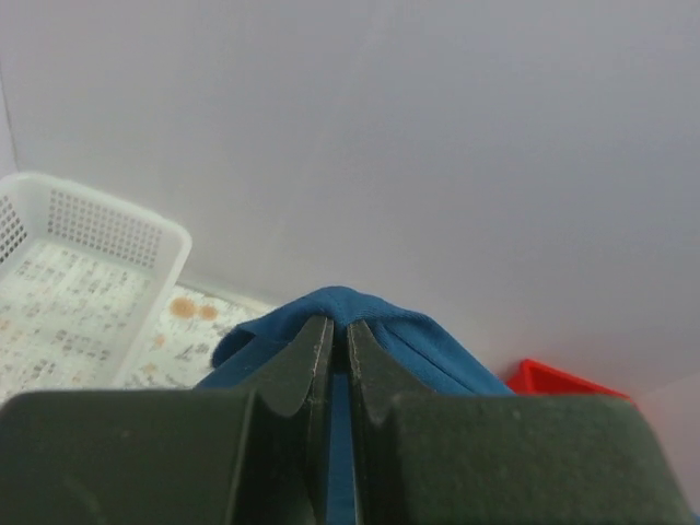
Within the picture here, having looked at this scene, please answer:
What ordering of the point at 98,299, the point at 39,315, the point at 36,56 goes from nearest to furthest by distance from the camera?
the point at 36,56
the point at 39,315
the point at 98,299

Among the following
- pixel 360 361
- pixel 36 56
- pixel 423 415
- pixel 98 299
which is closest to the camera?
pixel 423 415

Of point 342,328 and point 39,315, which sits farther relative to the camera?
point 39,315

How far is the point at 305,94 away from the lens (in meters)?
0.50

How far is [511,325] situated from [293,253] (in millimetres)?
406

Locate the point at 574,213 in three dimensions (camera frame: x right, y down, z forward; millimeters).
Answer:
(318, -72, 580)

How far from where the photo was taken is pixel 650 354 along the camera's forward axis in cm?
78.8

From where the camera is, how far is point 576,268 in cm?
65.1

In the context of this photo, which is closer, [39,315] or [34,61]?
[34,61]

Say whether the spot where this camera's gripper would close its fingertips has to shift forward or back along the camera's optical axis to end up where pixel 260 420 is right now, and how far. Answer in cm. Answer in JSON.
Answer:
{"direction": "back", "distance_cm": 10.8}

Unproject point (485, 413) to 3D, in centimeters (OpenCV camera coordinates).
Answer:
(1.1, 1.1, 3.3)

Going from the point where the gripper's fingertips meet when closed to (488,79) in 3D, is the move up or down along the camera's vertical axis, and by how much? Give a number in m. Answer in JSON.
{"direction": "up", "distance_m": 0.222}

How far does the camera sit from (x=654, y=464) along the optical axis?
0.100ft

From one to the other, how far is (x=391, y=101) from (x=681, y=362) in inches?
29.64

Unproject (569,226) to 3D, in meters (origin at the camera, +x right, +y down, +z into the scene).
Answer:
(0.319, -0.055, 0.597)

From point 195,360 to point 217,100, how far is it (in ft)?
1.23

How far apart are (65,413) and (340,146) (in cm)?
53.4

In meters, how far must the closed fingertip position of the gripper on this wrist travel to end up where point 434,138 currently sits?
0.42

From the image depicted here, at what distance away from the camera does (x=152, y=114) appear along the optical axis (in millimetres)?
531

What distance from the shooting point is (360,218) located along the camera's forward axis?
620mm

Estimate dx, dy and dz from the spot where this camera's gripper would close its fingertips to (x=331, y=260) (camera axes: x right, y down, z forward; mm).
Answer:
(-14, -27, 538)

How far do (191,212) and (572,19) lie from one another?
530 millimetres

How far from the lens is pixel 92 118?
0.54 m

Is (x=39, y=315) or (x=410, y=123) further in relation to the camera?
(x=39, y=315)

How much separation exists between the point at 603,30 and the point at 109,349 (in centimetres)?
70.5

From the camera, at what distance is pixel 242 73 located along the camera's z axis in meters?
0.49

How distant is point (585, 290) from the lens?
0.68 m
